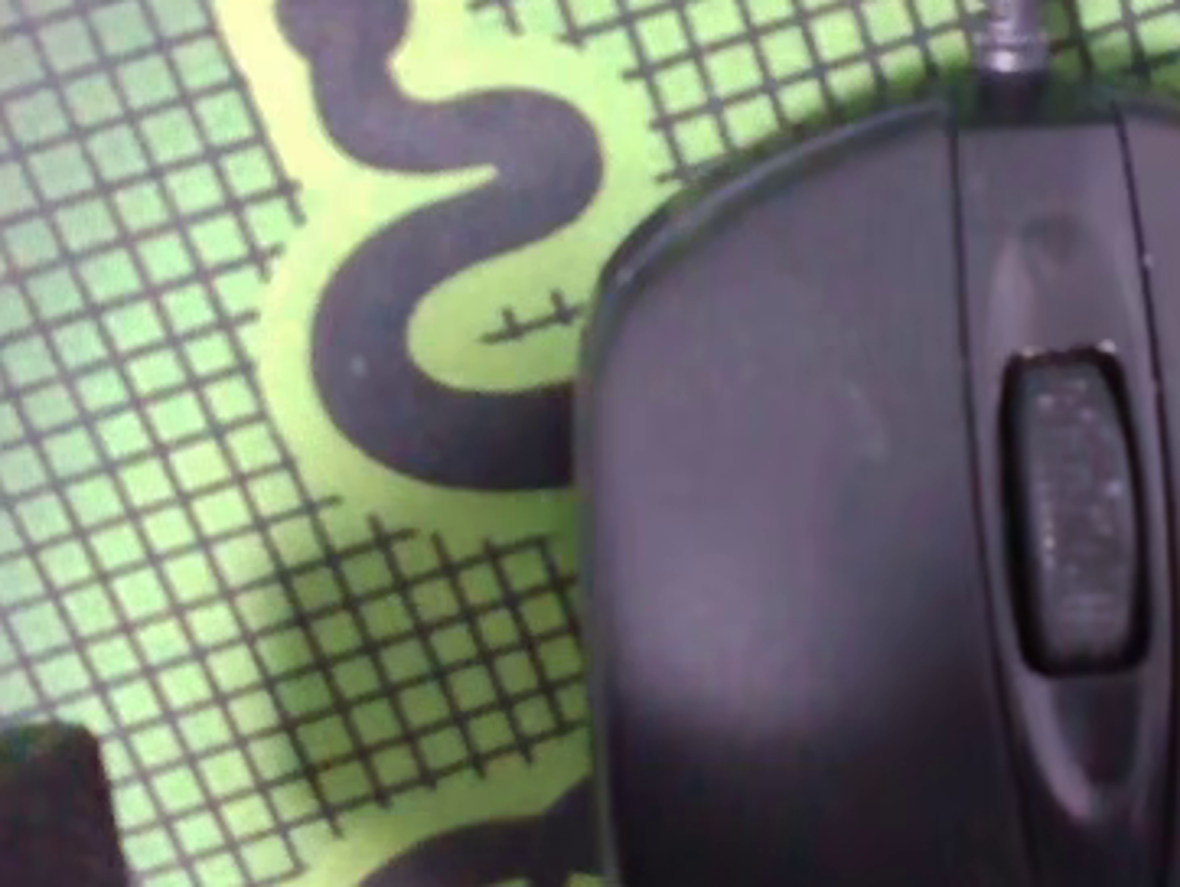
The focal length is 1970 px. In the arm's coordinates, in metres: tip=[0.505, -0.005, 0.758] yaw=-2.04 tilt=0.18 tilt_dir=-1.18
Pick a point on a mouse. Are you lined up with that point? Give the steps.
Mouse: pixel (1054, 696)
Spot straight below the gripper: (926, 839)
Offset right in the image ≈ 0.008 m
Offset up in the image ≈ 0.011 m
Image right, in the arm's axes = (cos(yaw), sin(yaw)) = (cos(-2.04), sin(-2.04)) = (-0.452, -0.892)
Image up, in the arm's axes = (-sin(yaw), cos(yaw)) = (0.892, -0.452)
Move = offset right · image right + offset up · image up = 0.008 · (-0.452, -0.892) + 0.011 · (0.892, -0.452) = (0.006, -0.012) m
New position = tip + move = (0.505, -0.005) + (0.006, -0.012) = (0.511, -0.017) m
Distance to move = √(0.006² + (-0.012)²) = 0.013 m
Lined up (within 0.02 m)? 0.013 < 0.02, so yes
